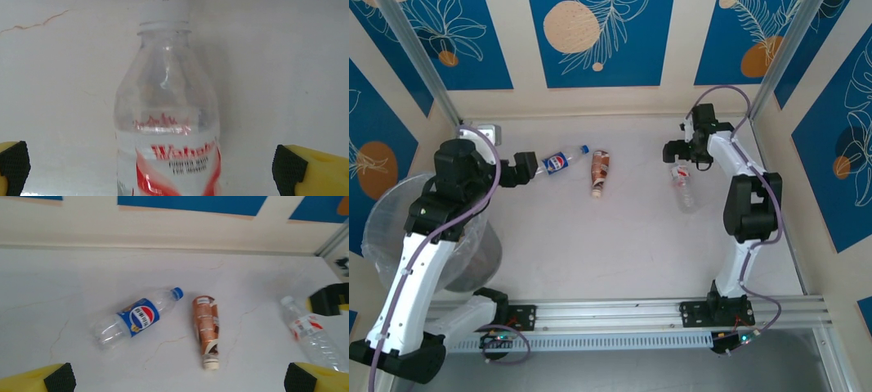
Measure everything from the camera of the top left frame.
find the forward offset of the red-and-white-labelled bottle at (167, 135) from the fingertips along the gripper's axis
roughly 1.2 in
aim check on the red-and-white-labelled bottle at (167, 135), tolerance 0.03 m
yes
